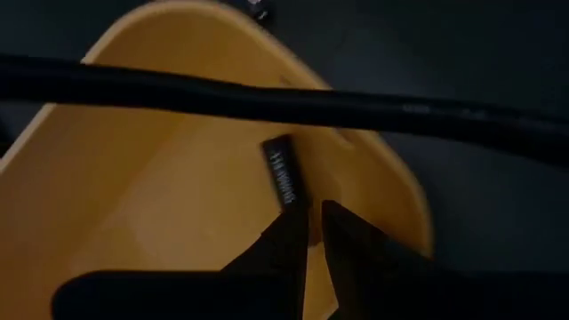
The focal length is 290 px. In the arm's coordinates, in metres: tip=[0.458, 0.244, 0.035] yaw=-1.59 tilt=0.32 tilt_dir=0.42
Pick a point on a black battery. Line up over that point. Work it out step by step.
Black battery: at (284, 173)
Going straight down, the gripper lands at: (316, 200)
Gap right in the picture ≈ -0.011 m
Gap up in the picture ≈ 0.015 m
Picture right, in the arm's axes = (cos(yaw), sin(yaw)) = (cos(-1.59), sin(-1.59)) = (-0.019, -1.000)
Picture up, in the arm's axes = (-sin(yaw), cos(yaw)) = (1.000, -0.019)
Move = gap right * picture right + gap up * picture up = -0.011 * (-0.019, -1.000) + 0.015 * (1.000, -0.019) = (0.015, 0.011) m
Goal = tip + move = (0.458, 0.244) + (0.015, 0.011) = (0.473, 0.255) m
Length of the move = sqrt(0.015^2 + 0.011^2) = 0.019 m
Already lined up (within 0.02 m)? 0.019 < 0.02, so yes
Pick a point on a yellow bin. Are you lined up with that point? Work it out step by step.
Yellow bin: at (133, 178)
Going straight down, the gripper lands at: (316, 200)
Gap right in the picture ≈ -0.078 m
Gap up in the picture ≈ 0.012 m
Picture right, in the arm's axes = (cos(yaw), sin(yaw)) = (cos(-1.59), sin(-1.59)) = (-0.019, -1.000)
Picture up, in the arm's axes = (-sin(yaw), cos(yaw)) = (1.000, -0.019)
Move = gap right * picture right + gap up * picture up = -0.078 * (-0.019, -1.000) + 0.012 * (1.000, -0.019) = (0.013, 0.078) m
Goal = tip + move = (0.458, 0.244) + (0.013, 0.078) = (0.471, 0.322) m
Length of the move = sqrt(0.013^2 + 0.078^2) = 0.079 m
Lined up (within 0.02 m)? 0.079 >= 0.02, so no
